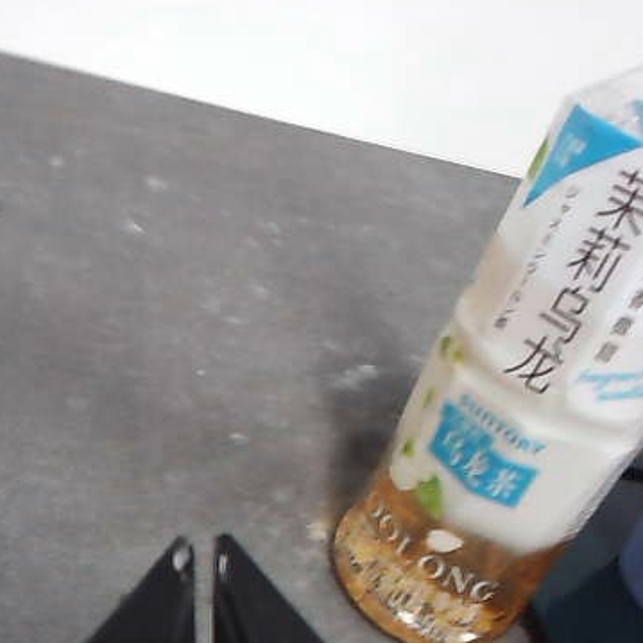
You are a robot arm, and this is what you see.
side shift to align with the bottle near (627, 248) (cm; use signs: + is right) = +9.9
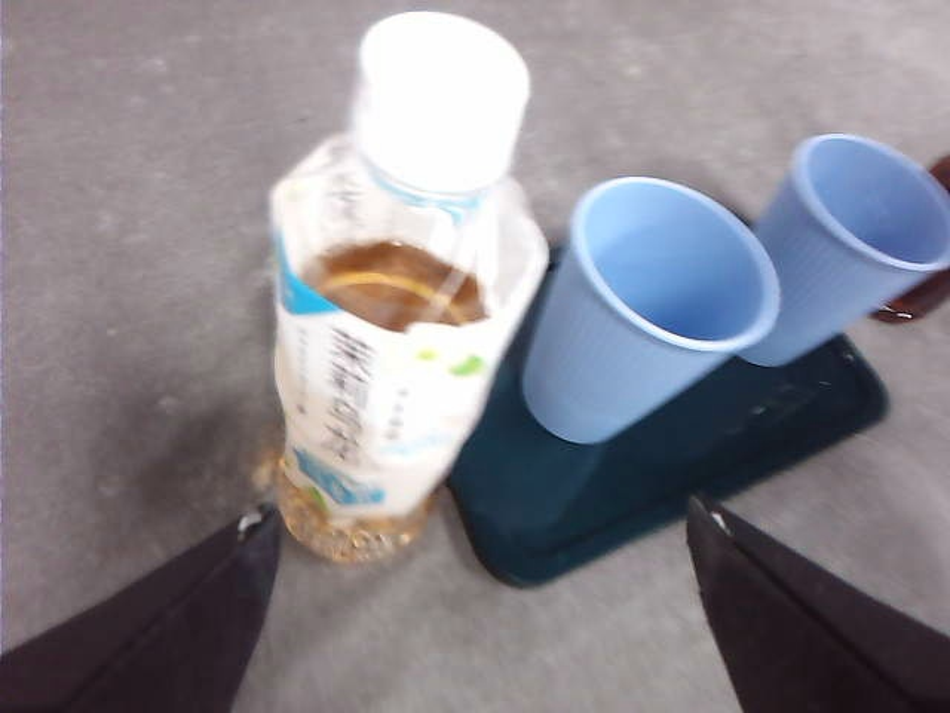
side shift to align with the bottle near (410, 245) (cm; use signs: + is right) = -1.7
